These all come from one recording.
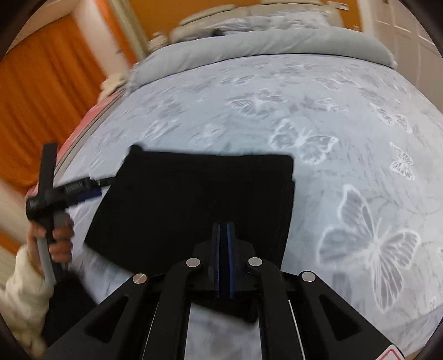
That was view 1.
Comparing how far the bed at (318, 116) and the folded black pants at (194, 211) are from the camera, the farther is the bed.
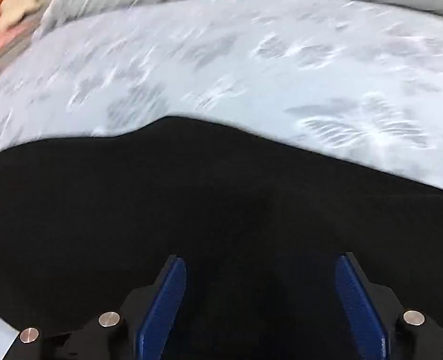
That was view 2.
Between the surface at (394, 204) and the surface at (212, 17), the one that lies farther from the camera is the surface at (212, 17).
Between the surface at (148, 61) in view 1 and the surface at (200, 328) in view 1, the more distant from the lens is the surface at (148, 61) in view 1.
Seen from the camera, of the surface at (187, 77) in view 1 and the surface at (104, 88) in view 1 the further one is the surface at (104, 88) in view 1.
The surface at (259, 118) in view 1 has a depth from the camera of 12.7 in.
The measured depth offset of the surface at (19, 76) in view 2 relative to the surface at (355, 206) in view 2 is 16.0 in.
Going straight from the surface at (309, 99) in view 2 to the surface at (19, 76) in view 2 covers 28.2 in.
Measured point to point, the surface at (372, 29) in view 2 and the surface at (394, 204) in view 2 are 16.9 in apart.
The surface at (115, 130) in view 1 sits 23.4 in from the camera.
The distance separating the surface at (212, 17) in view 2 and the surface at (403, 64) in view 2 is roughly 16.0 in.
